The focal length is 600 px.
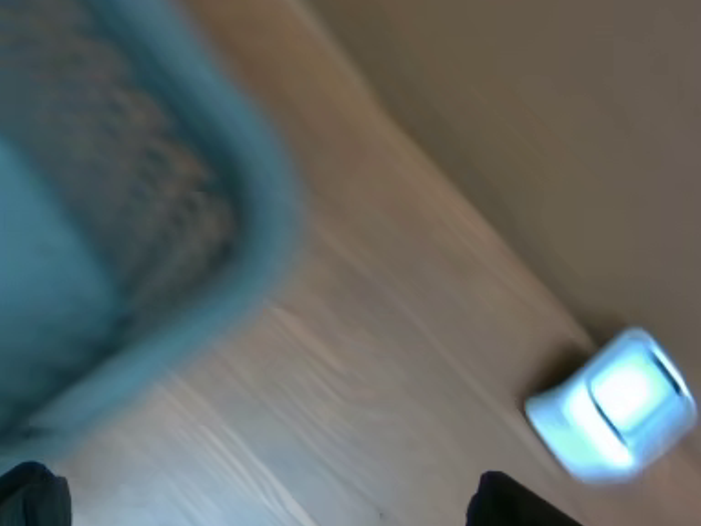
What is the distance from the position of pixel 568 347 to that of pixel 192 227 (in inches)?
20.25

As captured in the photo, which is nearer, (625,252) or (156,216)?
(156,216)

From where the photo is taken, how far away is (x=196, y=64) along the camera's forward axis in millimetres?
275

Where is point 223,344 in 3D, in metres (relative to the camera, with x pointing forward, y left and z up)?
(0.520, 0.115, -0.073)

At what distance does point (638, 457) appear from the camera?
60.5cm

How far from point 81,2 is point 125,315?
0.236m

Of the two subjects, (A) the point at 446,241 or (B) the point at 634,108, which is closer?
(B) the point at 634,108

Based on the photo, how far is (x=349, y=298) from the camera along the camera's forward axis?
595 millimetres

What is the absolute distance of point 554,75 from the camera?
585 millimetres

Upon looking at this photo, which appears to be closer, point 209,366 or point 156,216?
point 156,216

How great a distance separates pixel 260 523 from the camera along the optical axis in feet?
1.593

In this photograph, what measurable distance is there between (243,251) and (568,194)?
0.477m

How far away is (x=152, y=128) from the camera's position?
308 mm

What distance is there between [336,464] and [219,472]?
10.9 centimetres

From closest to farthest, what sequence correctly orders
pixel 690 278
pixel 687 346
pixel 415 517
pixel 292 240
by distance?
pixel 292 240 < pixel 415 517 < pixel 690 278 < pixel 687 346

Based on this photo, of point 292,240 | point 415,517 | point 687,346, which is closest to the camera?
point 292,240

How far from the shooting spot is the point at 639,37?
0.521 metres

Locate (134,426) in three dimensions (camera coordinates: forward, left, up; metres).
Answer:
(0.464, 0.178, -0.135)

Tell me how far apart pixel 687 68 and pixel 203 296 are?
450 millimetres

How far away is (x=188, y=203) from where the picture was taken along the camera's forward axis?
31.8 cm

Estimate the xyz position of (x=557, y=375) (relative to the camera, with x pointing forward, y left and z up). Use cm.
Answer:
(68.2, -22.3, -12.4)

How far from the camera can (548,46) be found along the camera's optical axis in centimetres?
57.3

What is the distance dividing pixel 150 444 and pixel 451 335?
0.326 meters
